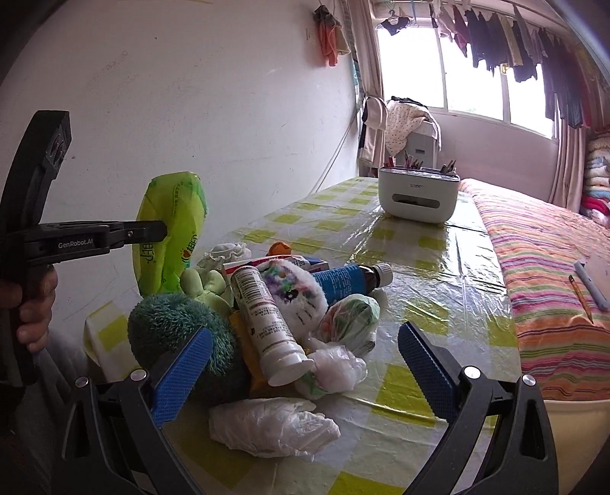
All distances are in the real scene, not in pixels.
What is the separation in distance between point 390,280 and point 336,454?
0.214 metres

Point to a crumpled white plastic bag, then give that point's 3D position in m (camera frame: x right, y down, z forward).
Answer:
[274,422], at (-0.020, 0.105, 0.123)

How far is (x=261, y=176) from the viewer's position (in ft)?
2.792

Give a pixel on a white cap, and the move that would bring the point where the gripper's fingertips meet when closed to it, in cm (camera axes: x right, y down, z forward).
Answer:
[385,275], offset (9.9, -1.6, 15.2)

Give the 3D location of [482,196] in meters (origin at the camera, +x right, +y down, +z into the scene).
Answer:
(0.807, -0.286, 0.817)

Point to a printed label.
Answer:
(263,320)

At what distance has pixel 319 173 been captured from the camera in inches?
47.61

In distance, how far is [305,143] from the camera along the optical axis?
1.036 meters

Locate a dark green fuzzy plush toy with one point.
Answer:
(179, 335)

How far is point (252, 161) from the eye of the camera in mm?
795

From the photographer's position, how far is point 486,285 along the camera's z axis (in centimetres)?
28.2

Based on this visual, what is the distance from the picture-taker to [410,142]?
70.00 inches

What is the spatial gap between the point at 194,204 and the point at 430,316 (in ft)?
0.932

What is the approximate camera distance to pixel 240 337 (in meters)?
0.160

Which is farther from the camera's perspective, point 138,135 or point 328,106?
point 328,106

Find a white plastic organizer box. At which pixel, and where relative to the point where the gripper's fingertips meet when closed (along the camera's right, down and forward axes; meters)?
(417, 198), offset (0.253, -0.174, 0.346)

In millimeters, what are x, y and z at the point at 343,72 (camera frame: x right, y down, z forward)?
(256, -1249, 1184)

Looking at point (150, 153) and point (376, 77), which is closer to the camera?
point (150, 153)

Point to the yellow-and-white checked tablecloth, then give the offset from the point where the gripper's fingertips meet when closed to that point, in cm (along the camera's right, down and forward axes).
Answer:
(419, 266), offset (18.3, -2.4, 21.8)

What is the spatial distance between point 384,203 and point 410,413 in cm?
47.8

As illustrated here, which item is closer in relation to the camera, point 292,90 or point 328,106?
point 292,90

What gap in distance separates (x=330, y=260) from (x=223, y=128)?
0.582 meters

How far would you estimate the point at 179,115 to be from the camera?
1.629 ft
